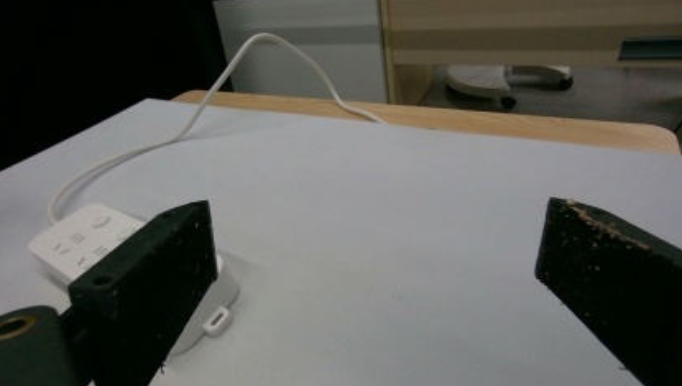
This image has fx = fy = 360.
The spot at (329, 179) from the power strip at (89, 235), distance (mm)?
222 mm.
is the spot at (253, 372) nearer to camera compared to the spot at (459, 41)
Yes.
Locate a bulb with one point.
Not found.
Find the distance between the spot at (467, 84) and the spot at (487, 201). [mm]
1605 mm.
